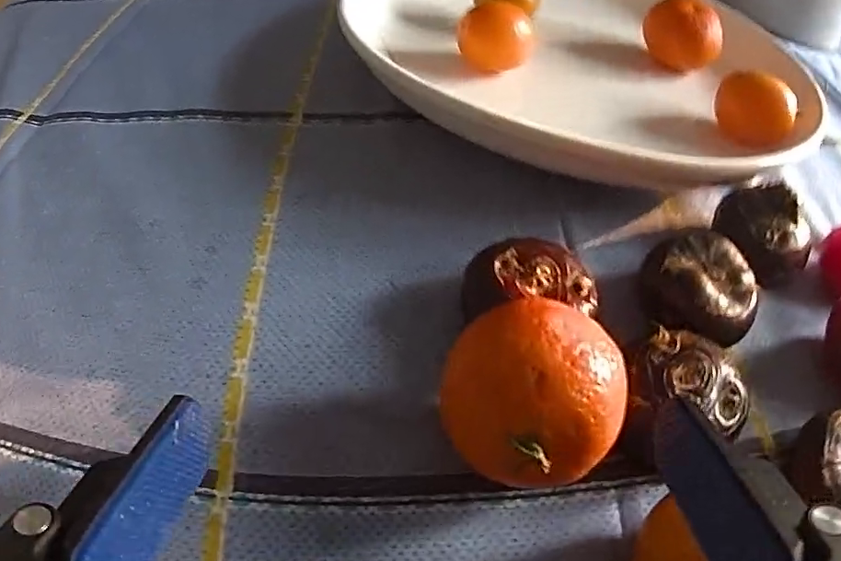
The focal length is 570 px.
Identify the one closer to the camera: the small orange fruit located at (533, 391) or the white plate. Answer: the small orange fruit
What gripper opening do I need for the small orange fruit located at (533, 391), in cm? Answer: 4.3cm
